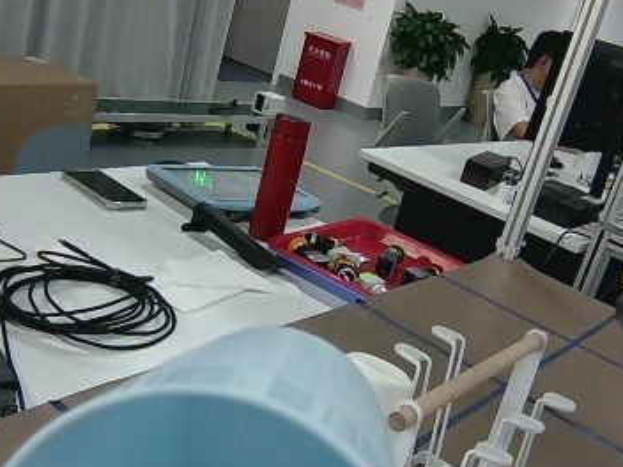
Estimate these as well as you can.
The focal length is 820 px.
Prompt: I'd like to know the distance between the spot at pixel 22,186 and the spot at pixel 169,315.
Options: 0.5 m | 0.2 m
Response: 0.5 m

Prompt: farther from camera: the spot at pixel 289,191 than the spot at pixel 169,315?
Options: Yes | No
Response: Yes

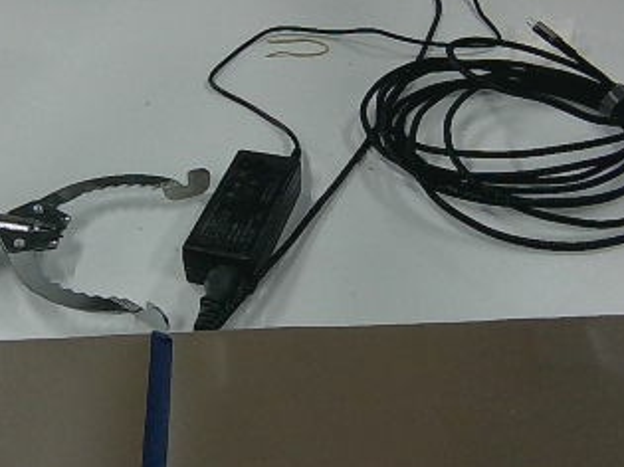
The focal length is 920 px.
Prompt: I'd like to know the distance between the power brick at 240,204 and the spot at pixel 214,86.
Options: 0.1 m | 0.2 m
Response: 0.2 m

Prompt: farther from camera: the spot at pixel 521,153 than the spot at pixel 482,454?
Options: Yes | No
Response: Yes

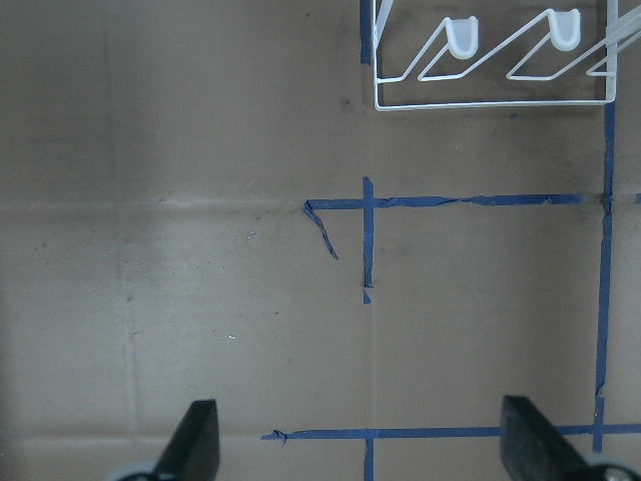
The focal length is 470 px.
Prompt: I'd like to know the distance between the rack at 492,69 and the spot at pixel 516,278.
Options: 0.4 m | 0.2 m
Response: 0.2 m

